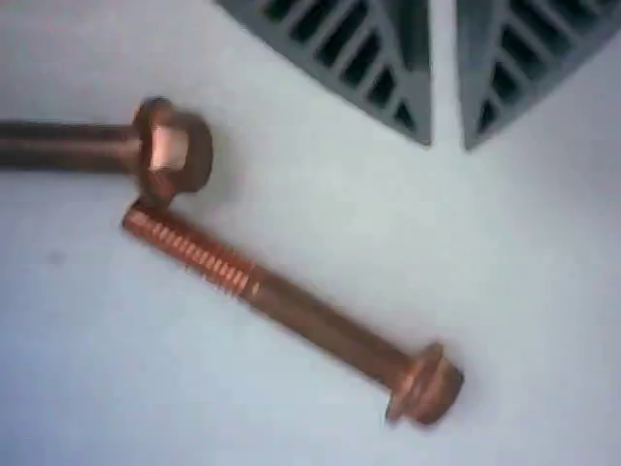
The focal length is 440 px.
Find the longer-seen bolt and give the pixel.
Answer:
(292, 311)

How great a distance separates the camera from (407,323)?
0.186 meters
